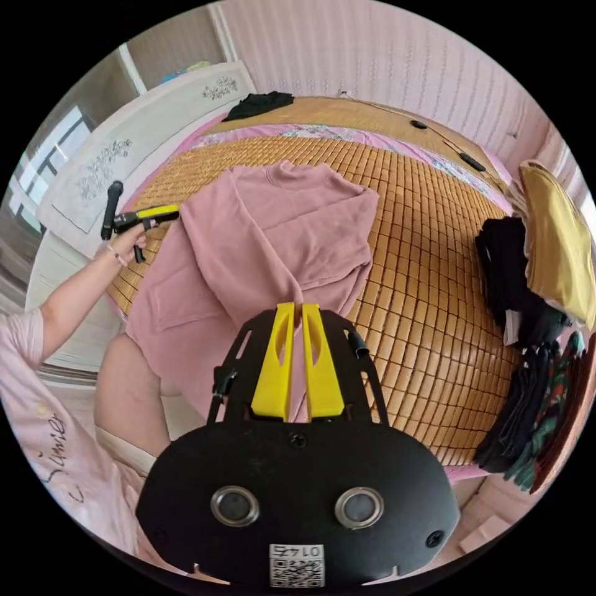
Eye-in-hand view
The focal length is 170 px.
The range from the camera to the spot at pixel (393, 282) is 11.5 inches.
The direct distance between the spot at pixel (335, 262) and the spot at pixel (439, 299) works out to 8.6 inches.
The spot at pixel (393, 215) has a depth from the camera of 13.4 inches.
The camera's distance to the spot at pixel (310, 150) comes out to 17.4 inches.
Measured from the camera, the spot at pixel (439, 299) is 10.7 inches away.
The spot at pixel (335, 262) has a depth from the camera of 11.7 inches.
